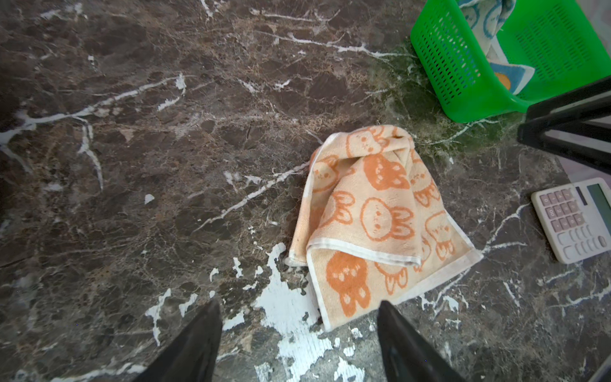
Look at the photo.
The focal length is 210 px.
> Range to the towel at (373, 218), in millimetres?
258 mm
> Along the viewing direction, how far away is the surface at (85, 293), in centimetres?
19.5 cm
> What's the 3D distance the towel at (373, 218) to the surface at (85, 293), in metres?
0.297 m
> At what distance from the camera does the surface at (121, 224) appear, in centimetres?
21.5 cm
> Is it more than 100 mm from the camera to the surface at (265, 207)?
Yes
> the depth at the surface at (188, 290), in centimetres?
21.6 cm
